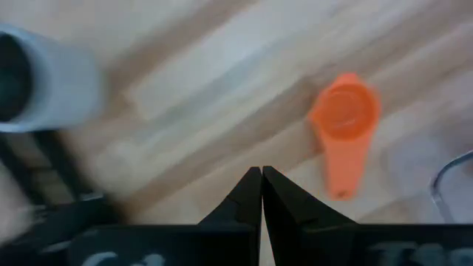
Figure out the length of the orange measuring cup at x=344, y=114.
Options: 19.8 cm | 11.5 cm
11.5 cm
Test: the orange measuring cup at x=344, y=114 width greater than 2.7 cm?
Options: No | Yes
Yes
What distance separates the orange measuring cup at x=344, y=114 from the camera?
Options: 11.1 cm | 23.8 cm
23.8 cm
